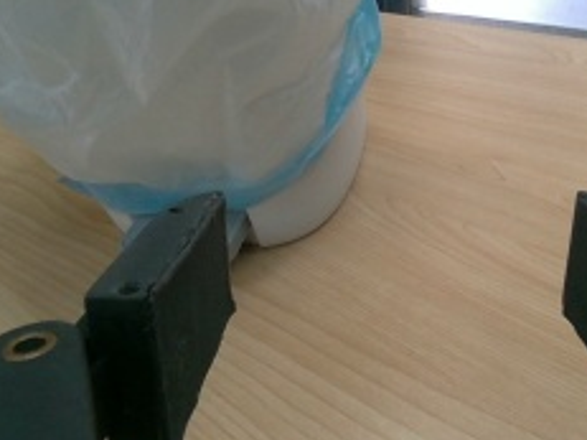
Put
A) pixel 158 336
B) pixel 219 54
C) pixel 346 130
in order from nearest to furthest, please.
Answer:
pixel 158 336 < pixel 219 54 < pixel 346 130

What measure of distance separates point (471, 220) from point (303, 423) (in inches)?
5.91

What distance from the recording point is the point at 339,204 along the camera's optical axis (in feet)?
1.131

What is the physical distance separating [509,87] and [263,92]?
0.251 meters

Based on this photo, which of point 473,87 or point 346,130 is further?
point 473,87

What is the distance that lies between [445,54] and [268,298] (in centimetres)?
30.1

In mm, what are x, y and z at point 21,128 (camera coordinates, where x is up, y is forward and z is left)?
(41, 260, 121)

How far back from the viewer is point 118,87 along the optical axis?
0.226 meters

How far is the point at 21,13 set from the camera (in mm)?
206

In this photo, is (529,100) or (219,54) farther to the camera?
(529,100)

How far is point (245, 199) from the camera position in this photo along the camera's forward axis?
0.300m

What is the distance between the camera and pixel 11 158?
1.615ft

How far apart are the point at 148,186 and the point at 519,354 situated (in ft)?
0.665

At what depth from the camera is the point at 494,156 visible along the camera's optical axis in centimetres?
35.5

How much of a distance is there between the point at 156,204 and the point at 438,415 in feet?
0.603

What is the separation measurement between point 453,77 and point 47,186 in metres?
0.335

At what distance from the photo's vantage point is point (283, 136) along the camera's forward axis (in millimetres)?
273

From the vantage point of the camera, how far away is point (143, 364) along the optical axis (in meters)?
0.072

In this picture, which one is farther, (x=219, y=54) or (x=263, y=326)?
(x=263, y=326)

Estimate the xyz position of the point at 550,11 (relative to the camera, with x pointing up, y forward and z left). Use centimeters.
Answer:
(66.1, 164.9, -81.5)

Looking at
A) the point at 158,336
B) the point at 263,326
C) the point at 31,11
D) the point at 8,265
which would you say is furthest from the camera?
the point at 8,265

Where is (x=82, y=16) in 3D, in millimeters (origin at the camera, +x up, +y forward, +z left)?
(73, 204, 75)

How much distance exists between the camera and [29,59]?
220mm
